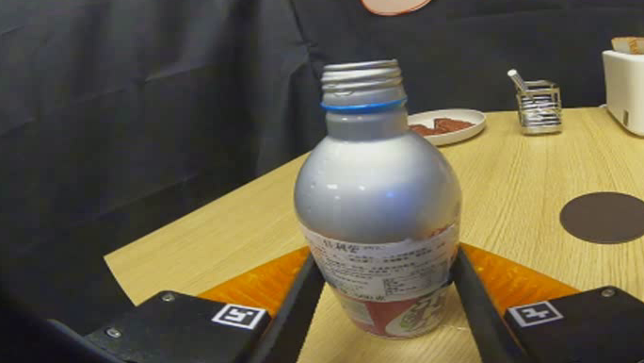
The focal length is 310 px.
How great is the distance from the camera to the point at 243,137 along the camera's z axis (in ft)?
3.986

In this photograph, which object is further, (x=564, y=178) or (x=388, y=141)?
(x=564, y=178)

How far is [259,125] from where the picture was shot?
1.269 meters

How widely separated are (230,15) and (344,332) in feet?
4.210

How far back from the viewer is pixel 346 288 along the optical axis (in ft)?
0.411

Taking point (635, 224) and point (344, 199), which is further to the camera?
point (635, 224)

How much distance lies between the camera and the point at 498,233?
0.822 ft

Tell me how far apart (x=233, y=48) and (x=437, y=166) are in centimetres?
124.1

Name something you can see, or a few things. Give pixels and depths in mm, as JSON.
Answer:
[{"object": "wooden table", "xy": [540, 177], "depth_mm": 311}, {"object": "bottle", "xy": [378, 206], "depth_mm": 97}]

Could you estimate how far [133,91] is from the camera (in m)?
0.882

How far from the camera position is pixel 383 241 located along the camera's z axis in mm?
100

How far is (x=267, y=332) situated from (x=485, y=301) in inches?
2.87

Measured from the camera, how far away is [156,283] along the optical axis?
1.037ft

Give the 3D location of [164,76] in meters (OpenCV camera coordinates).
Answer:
(-0.586, -0.396, 0.946)

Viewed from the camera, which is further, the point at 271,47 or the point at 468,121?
the point at 271,47

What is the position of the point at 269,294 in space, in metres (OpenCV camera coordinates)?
(-0.021, 0.049, 0.109)

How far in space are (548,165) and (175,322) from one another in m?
0.433

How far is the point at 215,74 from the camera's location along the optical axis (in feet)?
3.530
